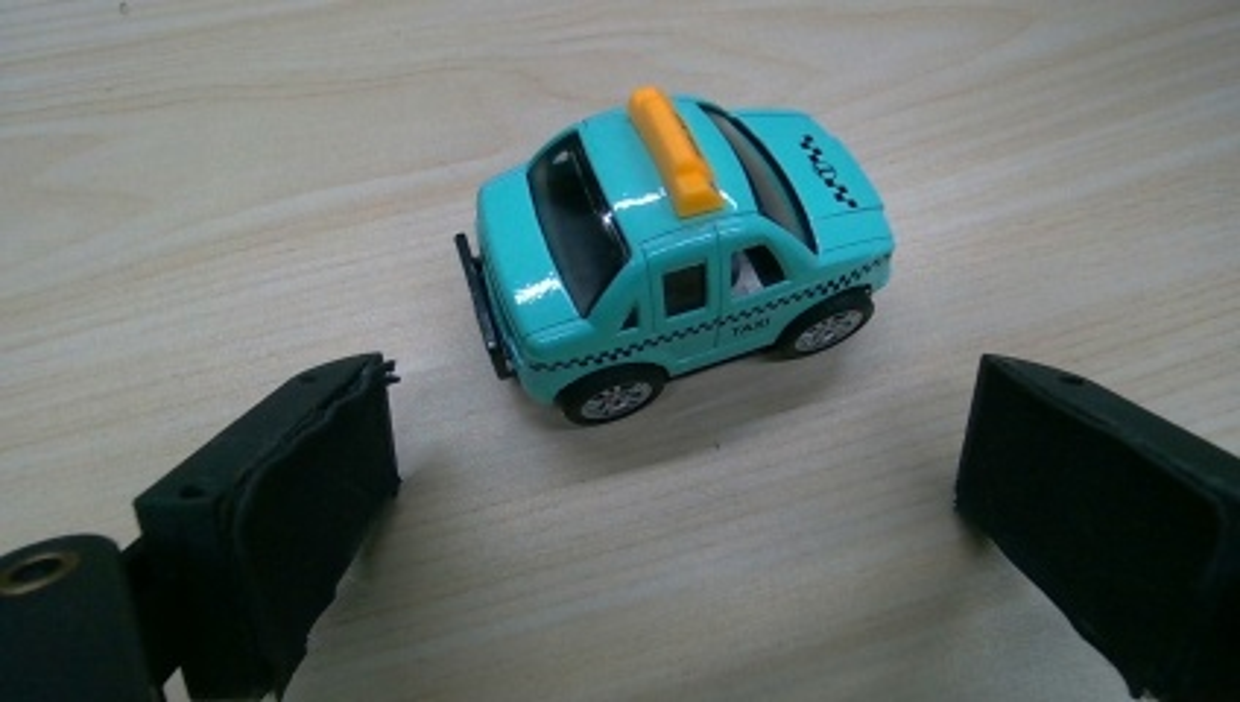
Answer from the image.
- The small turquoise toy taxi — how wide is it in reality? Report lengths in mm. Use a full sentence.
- Edge to edge, the small turquoise toy taxi spans 41 mm.
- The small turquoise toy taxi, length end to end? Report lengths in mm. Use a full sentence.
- At full length, the small turquoise toy taxi measures close to 65 mm.
